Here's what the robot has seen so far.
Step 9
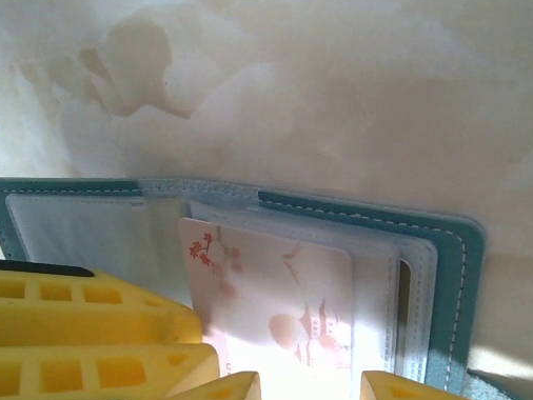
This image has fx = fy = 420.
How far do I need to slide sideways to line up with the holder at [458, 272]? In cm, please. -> right: 3.3
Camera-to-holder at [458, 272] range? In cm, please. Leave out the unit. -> 9.3
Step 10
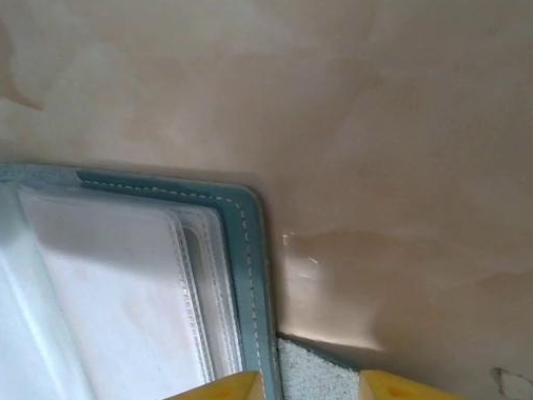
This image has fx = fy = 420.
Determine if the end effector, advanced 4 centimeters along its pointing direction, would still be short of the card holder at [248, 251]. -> no
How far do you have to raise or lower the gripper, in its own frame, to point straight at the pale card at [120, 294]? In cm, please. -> up: 0.7
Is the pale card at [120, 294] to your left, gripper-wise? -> yes
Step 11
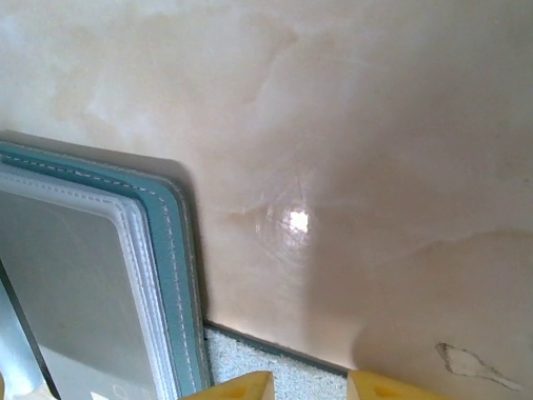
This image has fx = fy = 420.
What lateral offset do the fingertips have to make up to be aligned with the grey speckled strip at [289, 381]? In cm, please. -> left: 0.6
